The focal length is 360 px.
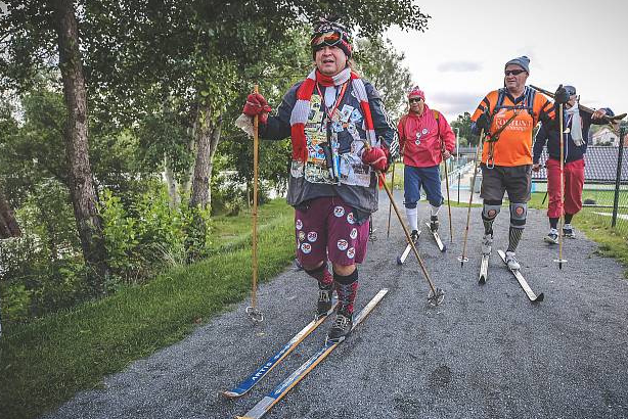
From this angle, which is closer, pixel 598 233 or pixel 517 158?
pixel 517 158

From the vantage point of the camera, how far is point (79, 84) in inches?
256

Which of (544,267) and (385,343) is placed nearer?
(385,343)

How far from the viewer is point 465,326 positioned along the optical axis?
3.43 metres

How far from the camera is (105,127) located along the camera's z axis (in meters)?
11.7

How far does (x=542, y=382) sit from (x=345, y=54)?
3.00 metres

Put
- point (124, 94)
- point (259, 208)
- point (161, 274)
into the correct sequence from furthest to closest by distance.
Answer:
1. point (259, 208)
2. point (124, 94)
3. point (161, 274)

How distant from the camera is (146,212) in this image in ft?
24.6

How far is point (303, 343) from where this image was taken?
10.6ft

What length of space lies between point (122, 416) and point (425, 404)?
1973 millimetres

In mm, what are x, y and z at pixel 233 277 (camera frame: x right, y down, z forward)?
(-1098, 951, 5104)

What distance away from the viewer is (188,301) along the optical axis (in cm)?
429

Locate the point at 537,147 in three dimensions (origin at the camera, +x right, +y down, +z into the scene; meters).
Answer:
(3.76, -1.03, 5.92)

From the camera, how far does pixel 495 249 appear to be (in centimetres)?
615

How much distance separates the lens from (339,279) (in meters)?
3.39

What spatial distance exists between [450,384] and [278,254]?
4094mm

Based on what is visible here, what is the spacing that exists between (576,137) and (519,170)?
2037 millimetres

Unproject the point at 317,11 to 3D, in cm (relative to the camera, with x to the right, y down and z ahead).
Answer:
(9, -352, 662)

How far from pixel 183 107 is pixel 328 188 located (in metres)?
12.8

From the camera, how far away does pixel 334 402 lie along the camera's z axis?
2400 millimetres

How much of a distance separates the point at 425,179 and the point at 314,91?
398cm

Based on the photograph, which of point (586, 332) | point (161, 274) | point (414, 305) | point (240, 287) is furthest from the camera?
point (161, 274)

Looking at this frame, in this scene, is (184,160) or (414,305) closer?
(414,305)
